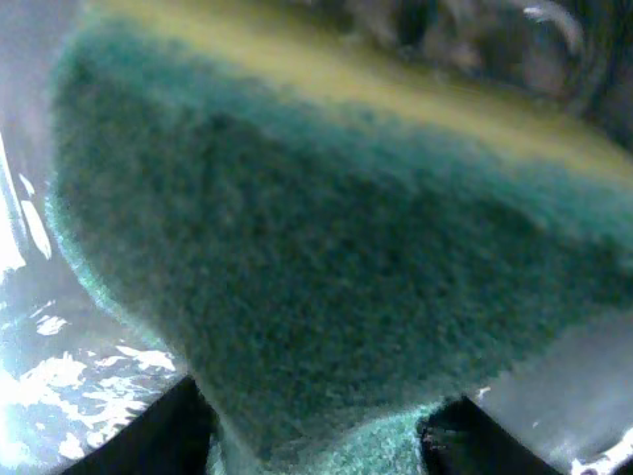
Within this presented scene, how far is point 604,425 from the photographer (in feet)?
0.318

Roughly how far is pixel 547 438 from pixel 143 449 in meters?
0.091

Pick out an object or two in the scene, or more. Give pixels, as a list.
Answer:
- green sponge (350, 264)

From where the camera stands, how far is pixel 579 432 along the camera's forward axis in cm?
9.9

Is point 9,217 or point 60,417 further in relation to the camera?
point 60,417

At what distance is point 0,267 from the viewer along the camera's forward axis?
0.081 meters

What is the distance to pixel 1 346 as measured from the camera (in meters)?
0.093

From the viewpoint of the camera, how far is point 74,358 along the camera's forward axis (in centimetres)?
9.4

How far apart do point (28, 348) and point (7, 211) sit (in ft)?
0.119

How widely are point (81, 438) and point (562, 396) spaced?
0.119m

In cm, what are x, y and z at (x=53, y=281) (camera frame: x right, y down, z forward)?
(-5.1, 0.9, 8.2)

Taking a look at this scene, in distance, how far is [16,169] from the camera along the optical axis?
0.069m

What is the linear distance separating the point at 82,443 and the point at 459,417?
100 millimetres

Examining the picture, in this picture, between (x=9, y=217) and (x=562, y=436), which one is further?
(x=562, y=436)

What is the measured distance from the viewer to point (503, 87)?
5.9cm

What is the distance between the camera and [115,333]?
3.52 inches

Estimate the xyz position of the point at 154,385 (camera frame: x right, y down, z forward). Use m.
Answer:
(-0.038, 0.034, 0.099)

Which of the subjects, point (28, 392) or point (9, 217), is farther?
point (28, 392)
